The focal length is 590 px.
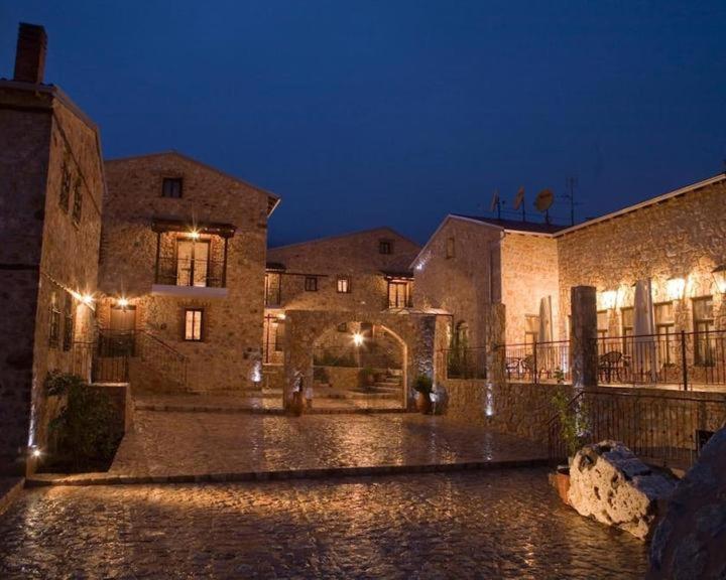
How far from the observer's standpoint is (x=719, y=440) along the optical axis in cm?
279

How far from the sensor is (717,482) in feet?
8.36

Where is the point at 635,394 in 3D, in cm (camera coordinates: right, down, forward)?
(441, 169, 947)

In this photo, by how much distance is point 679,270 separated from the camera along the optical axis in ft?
47.6

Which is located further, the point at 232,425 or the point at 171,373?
the point at 171,373

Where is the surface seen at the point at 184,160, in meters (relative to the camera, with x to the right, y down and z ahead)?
(-6.55, -4.74, 21.45)

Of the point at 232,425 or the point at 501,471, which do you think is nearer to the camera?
the point at 501,471

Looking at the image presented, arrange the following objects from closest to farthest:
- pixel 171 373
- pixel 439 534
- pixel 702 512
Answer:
pixel 702 512
pixel 439 534
pixel 171 373

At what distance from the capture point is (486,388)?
46.2ft

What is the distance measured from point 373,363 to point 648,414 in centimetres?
1960

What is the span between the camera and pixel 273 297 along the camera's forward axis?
2825 cm

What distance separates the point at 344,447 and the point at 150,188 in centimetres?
1456

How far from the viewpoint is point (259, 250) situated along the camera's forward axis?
21.9 meters

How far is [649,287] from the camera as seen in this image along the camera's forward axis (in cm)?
1327

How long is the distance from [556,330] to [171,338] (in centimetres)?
1312

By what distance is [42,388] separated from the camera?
8.40m

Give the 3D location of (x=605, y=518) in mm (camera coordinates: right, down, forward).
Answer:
(2584, 2434, 6242)

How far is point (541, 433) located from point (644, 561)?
650cm

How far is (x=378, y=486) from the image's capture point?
7.84 metres

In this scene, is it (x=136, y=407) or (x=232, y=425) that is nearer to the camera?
(x=232, y=425)

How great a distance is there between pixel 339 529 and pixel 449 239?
1694 centimetres

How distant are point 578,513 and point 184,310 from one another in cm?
1704

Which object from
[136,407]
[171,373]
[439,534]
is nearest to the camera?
[439,534]
